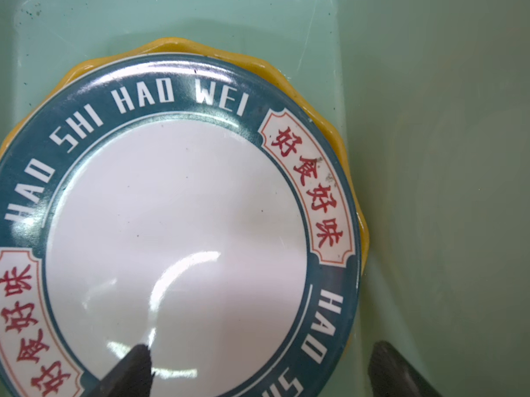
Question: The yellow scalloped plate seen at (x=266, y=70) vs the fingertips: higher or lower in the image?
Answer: The yellow scalloped plate seen at (x=266, y=70) is higher in the image.

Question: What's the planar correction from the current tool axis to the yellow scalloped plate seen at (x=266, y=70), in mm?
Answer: The alignment correction needed for the yellow scalloped plate seen at (x=266, y=70) in the gripper's own frame is 5 mm to the right and 73 mm up.

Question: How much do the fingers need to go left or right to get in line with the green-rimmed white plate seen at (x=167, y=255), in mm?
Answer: 46 mm to the left to line up with the green-rimmed white plate seen at (x=167, y=255).

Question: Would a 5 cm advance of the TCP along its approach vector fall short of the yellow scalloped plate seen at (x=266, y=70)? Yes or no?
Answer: yes

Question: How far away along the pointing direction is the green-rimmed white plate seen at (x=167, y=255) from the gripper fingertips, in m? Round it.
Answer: That'd be 0.06 m.

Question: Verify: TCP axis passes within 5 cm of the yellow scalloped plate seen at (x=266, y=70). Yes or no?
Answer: no

